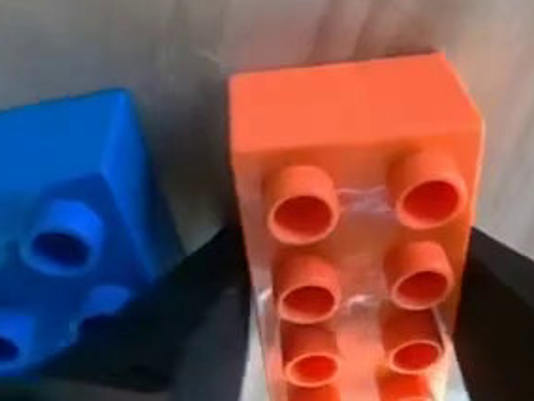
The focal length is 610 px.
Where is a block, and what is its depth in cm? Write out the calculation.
Pixel: (358, 134)
Opposite edges: (249, 258), (468, 235)
Apparent size = sqrt((468 - 249)^2 + (258 - 235)^2) = 220 px
Physical size ≈ 3.0 cm
Distance = focal length * physical size / apparent size = 610 * 3.0 / 220 = 8.3 cm
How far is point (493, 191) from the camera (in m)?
0.110
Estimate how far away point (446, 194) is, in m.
0.078
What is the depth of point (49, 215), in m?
0.075
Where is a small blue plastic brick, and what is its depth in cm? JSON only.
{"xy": [14, 217], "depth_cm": 7.7}
